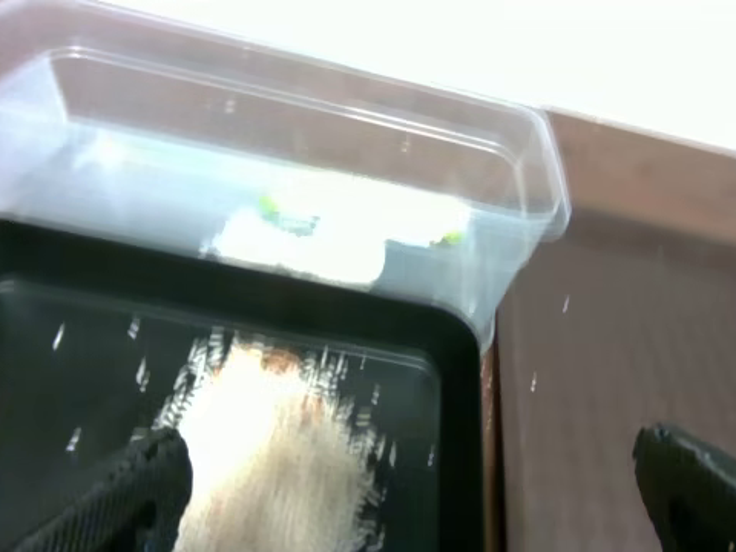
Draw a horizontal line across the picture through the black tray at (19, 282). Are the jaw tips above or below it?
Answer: In the picture, the jaw tips are below the black tray at (19, 282).
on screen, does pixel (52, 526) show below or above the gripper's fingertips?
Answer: Pixel (52, 526) appears below the gripper's fingertips in the photo.
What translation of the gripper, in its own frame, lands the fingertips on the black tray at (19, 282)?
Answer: It's 0.210 m to the left, 0.048 m down and 0.166 m forward in the gripper's frame.
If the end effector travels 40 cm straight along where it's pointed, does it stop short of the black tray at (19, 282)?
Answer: No
